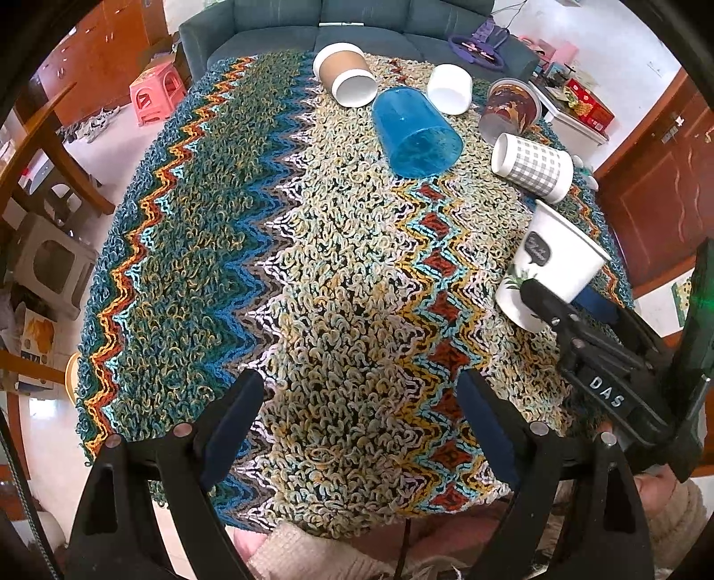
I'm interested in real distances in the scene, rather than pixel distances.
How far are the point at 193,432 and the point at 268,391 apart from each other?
0.325 ft

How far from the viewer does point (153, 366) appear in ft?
0.51

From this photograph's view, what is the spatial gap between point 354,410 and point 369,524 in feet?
0.28

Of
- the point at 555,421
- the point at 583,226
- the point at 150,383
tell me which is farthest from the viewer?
the point at 583,226

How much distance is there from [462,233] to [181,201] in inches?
10.05

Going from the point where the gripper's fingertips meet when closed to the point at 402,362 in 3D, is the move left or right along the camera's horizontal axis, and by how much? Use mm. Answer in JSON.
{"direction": "right", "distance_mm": 30}

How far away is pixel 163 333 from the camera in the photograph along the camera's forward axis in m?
0.16

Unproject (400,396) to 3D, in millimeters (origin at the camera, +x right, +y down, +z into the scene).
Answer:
(28, 66, 174)

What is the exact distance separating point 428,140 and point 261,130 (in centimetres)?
17.6

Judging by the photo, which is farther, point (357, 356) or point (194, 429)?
point (357, 356)

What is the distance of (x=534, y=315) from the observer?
0.559 ft

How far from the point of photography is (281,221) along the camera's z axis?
0.21 metres

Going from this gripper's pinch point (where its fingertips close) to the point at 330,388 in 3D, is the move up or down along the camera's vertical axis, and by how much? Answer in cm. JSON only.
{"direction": "down", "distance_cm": 2.3}

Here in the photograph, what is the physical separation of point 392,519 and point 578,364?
15.0cm

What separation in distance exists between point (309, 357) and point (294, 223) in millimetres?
103

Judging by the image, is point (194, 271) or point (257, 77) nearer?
point (194, 271)

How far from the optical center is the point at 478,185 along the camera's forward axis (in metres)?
0.25

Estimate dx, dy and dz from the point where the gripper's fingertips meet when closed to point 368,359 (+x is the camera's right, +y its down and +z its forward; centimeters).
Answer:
(0.7, 0.6, 5.0)

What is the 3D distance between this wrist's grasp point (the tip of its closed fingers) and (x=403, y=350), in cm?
6.4

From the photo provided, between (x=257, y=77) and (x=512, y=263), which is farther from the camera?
(x=257, y=77)

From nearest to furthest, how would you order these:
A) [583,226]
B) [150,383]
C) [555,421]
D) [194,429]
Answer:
[194,429]
[150,383]
[555,421]
[583,226]

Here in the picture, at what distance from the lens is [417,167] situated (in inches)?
9.02

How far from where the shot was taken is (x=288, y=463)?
0.15 metres

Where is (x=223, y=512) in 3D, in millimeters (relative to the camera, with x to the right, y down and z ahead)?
(-92, 147, 128)

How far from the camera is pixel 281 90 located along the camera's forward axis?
278 mm

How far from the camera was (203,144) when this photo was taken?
0.23m

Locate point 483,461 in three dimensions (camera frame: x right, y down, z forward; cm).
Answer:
(9.2, 11.9, 16.0)
